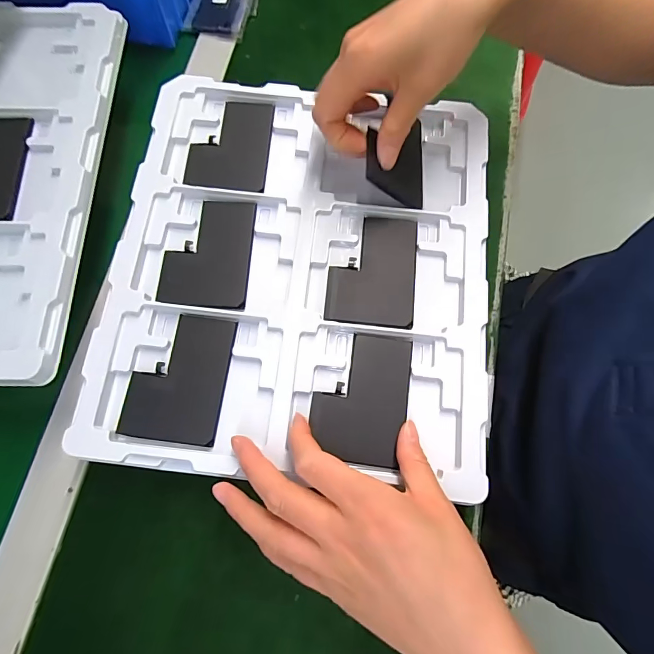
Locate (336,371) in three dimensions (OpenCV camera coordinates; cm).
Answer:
(0.7, 3.2, 29.2)

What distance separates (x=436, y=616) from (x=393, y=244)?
0.241m

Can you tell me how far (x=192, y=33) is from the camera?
425 mm

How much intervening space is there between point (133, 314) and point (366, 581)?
0.231 metres

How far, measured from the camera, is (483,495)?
0.852 feet

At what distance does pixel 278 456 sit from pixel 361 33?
27.4 cm

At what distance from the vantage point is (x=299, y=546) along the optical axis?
0.229m

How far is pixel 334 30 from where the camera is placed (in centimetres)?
43.2

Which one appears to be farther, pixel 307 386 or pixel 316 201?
pixel 316 201

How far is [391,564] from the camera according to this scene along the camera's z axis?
208 millimetres

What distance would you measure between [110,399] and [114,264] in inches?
3.90

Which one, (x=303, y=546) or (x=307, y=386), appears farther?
(x=307, y=386)

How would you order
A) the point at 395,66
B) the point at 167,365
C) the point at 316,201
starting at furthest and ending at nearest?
1. the point at 316,201
2. the point at 167,365
3. the point at 395,66

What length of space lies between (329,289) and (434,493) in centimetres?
15.8

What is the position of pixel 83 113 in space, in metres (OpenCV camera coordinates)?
(-0.186, -0.163, 0.310)

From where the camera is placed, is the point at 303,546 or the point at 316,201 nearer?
the point at 303,546

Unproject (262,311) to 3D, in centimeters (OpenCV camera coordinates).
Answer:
(-4.8, -1.2, 29.8)

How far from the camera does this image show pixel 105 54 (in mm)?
324

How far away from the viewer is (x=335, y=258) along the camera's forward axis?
316 mm

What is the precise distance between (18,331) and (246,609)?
0.241m

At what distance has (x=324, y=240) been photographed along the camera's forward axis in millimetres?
316

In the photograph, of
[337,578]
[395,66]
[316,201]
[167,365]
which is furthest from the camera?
[316,201]

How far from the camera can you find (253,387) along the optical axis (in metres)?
0.288
